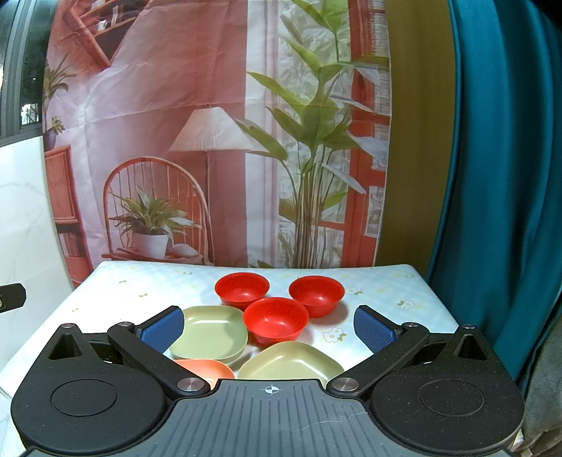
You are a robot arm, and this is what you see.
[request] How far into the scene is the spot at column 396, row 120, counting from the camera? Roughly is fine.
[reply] 59 cm
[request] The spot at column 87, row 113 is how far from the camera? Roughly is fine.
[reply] 63 cm
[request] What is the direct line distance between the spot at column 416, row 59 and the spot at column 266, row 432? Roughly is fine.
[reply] 84 cm
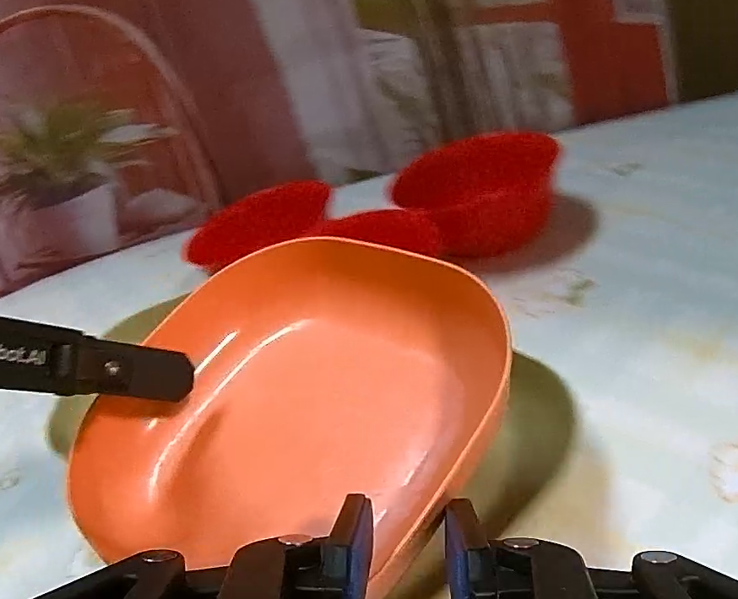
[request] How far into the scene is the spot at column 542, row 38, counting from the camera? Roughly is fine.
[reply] 57 cm
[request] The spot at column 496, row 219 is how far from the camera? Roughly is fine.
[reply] 37 cm
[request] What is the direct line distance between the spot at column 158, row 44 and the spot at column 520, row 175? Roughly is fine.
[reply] 44 cm
